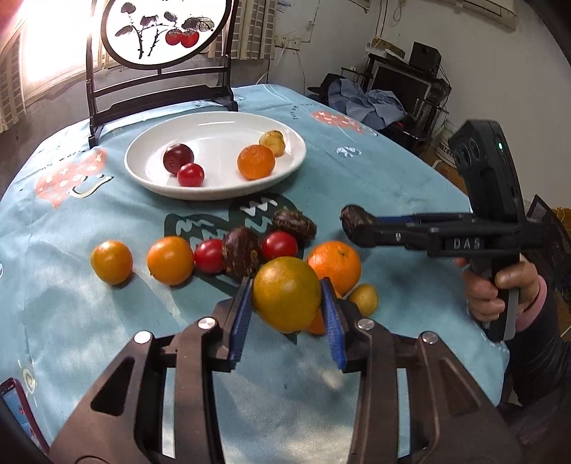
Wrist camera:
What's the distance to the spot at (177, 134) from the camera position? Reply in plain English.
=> The depth is 12.5in.
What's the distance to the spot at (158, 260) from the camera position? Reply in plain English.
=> Roughly 5.6in.
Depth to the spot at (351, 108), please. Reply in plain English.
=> The spot at (351, 108) sits about 40.1in away.
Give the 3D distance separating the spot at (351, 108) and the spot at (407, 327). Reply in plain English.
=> approx 45.3in
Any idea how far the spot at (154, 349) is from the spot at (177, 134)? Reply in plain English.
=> Approximately 13.9in.
